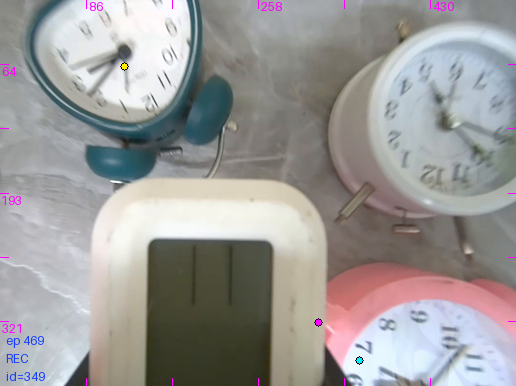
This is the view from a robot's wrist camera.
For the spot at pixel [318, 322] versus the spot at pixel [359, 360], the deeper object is the spot at pixel [359, 360].
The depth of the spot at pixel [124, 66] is 15cm.
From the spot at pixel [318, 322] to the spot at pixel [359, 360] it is 11cm.
